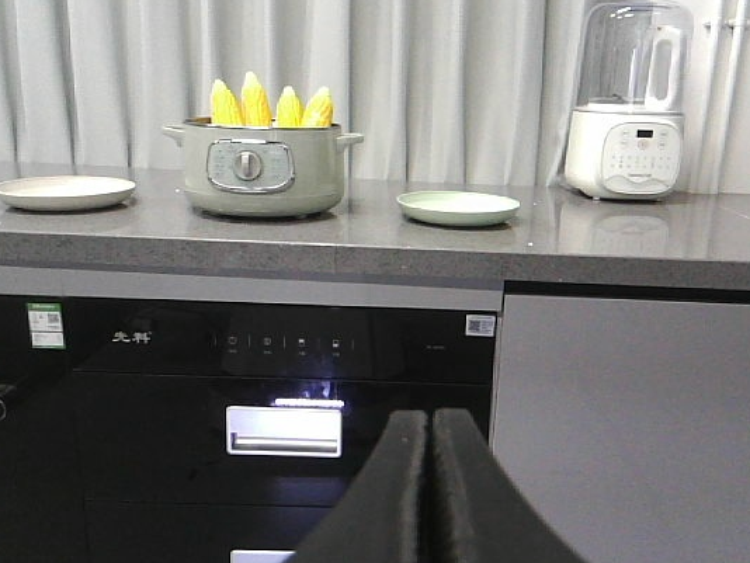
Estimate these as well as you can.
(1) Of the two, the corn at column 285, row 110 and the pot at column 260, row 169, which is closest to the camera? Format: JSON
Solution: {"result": "pot"}
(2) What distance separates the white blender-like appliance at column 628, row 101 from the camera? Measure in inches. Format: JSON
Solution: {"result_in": 53.4}
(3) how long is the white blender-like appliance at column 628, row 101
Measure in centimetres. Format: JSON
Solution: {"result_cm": 36.8}
